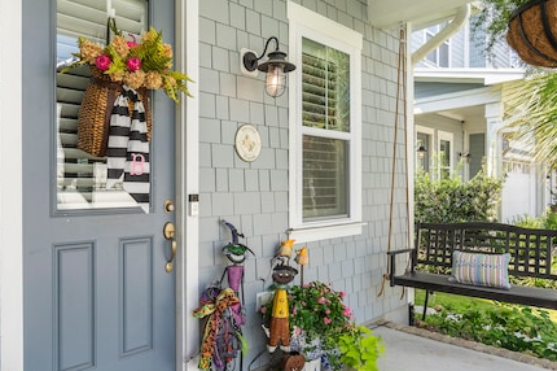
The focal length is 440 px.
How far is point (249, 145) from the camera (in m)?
2.697
